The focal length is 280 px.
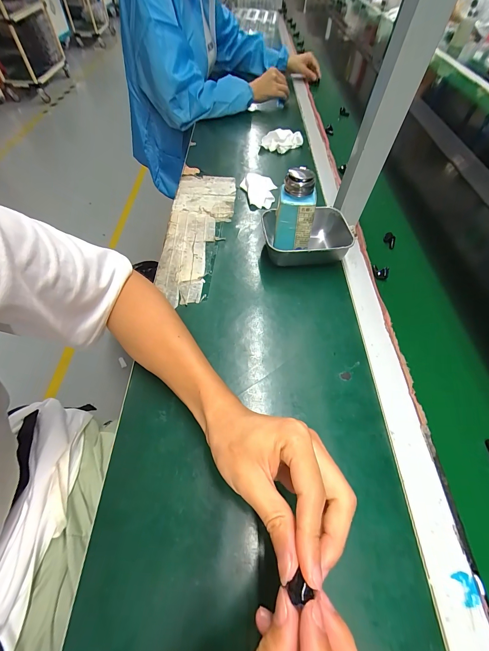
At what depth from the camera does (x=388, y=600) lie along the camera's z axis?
23.3cm

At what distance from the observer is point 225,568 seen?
24.1 centimetres

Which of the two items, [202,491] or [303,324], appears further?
[303,324]

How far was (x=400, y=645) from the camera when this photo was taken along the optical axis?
0.716ft

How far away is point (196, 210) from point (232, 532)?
0.500 metres

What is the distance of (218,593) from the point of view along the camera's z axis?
0.763 ft

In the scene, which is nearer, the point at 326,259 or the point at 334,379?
the point at 334,379

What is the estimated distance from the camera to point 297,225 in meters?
0.400

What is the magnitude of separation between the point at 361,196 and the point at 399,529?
17.90 inches

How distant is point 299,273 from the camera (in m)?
0.453

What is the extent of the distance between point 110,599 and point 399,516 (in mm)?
265

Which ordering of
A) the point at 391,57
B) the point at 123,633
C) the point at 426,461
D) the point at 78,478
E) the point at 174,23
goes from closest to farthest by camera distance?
1. the point at 123,633
2. the point at 426,461
3. the point at 391,57
4. the point at 78,478
5. the point at 174,23

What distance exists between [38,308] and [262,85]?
948mm

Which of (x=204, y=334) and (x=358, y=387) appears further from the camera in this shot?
(x=204, y=334)

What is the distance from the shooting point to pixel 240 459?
206 millimetres

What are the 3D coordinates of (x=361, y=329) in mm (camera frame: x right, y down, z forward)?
(165, 6, 393)

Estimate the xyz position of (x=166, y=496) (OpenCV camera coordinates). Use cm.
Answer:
(-7.6, 16.6, 27.0)

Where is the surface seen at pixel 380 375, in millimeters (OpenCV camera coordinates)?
(172, 63, 352)

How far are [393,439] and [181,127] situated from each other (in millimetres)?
872

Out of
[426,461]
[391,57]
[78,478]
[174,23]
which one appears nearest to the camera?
[426,461]

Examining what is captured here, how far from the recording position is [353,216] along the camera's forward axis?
49.4 cm

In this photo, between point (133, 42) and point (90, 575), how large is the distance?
0.997m

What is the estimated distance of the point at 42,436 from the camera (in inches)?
16.62
